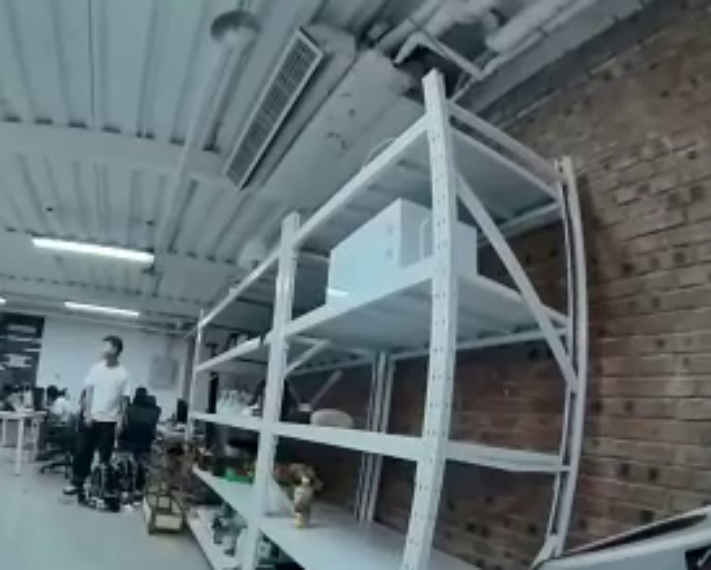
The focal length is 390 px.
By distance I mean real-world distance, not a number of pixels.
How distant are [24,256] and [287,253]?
4251 mm

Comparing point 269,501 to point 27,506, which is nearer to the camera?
point 269,501

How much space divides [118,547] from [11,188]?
130.62 inches

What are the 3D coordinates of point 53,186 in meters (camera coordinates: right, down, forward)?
(-2.506, -1.086, 2.942)

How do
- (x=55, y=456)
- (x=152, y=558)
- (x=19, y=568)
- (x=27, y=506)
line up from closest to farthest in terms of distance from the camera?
(x=19, y=568) → (x=152, y=558) → (x=27, y=506) → (x=55, y=456)

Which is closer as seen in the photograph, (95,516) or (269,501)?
(269,501)

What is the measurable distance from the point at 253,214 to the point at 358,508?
9.325 ft

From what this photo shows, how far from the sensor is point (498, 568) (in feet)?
3.93

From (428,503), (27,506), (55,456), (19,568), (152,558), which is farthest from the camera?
(55,456)

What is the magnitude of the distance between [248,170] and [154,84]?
0.77 meters

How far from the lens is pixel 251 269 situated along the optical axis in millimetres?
2708

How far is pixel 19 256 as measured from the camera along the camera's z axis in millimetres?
3930

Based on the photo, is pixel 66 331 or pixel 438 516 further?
pixel 66 331

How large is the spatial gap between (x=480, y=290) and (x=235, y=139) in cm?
224.6

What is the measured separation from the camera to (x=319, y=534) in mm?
1323

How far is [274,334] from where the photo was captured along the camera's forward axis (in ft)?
5.78

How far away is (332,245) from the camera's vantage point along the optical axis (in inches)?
75.18

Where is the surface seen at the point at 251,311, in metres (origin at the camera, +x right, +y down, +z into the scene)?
(-0.767, 0.175, 2.963)

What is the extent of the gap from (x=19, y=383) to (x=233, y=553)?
4.16 meters

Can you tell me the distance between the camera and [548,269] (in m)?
1.52

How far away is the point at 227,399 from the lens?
2.55 metres

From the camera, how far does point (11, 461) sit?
346.8cm

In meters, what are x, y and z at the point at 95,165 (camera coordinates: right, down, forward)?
(-1.946, -1.109, 2.817)
